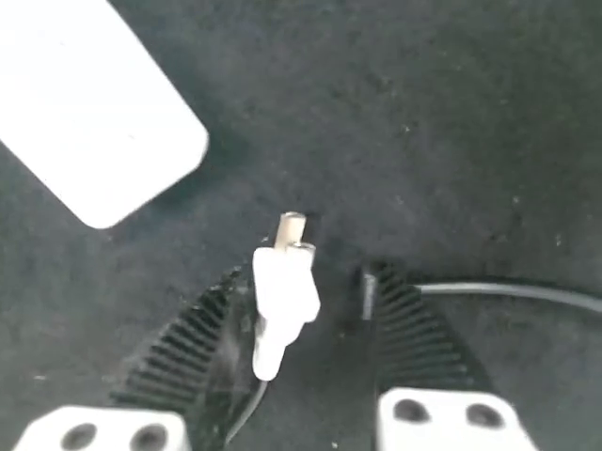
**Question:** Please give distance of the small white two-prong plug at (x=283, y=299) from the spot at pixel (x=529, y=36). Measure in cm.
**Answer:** Looks like 8.6 cm.

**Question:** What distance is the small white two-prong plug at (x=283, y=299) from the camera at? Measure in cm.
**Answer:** It's 10.7 cm away.

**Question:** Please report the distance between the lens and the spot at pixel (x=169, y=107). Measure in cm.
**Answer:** Looks like 9.5 cm.

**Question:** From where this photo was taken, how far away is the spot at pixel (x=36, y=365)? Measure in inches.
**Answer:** That's 4.7 in.

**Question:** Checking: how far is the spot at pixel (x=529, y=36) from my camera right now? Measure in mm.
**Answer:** The depth is 101 mm.

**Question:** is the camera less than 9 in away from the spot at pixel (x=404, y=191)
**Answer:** Yes.

